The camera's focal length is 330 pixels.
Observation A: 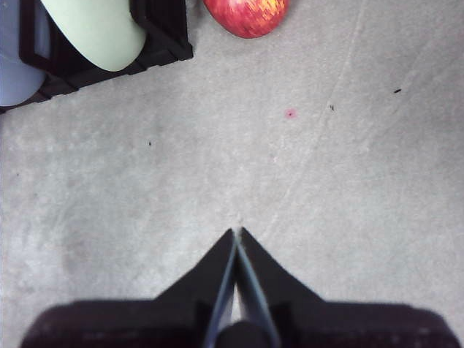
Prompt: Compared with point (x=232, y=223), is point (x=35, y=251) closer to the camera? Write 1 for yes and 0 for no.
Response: 0

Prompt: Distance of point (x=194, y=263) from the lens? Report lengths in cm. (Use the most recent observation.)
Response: 33.2 cm.

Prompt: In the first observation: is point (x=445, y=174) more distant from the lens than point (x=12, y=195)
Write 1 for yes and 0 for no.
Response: 0

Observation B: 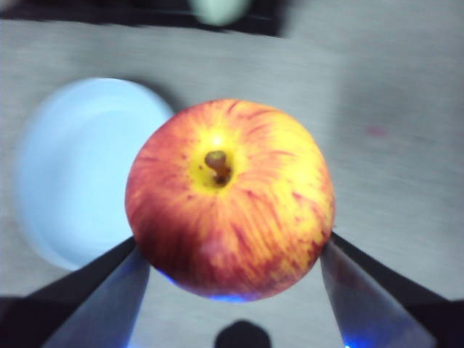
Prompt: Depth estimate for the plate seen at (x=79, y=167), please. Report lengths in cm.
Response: 38.1 cm.

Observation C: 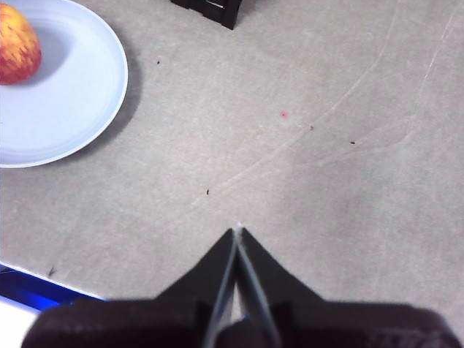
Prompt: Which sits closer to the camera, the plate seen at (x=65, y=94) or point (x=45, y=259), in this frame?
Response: Point (x=45, y=259).

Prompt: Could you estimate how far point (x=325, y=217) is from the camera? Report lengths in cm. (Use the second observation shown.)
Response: 10.2 cm.

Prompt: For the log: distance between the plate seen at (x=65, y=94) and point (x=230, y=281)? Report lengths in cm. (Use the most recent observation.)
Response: 33.5 cm.

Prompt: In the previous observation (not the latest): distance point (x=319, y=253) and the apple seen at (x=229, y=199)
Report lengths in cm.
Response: 3.5 cm.

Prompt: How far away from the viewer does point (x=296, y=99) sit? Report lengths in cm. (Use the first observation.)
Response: 30.6 cm.

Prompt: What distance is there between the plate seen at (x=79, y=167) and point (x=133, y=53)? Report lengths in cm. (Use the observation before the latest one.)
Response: 14.4 cm.

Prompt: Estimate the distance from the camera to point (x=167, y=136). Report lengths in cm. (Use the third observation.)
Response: 36.6 cm.

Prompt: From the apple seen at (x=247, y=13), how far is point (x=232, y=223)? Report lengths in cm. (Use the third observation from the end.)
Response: 18.8 cm.

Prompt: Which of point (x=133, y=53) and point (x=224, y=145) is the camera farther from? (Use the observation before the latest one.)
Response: Point (x=133, y=53).

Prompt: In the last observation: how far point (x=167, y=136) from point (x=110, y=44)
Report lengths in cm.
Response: 12.2 cm.

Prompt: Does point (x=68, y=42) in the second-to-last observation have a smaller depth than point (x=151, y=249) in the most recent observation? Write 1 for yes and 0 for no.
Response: 0

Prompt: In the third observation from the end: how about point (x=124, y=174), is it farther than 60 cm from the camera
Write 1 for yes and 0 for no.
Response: 0

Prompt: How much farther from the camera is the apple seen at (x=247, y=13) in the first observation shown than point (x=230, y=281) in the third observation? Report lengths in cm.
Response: 17.0 cm.

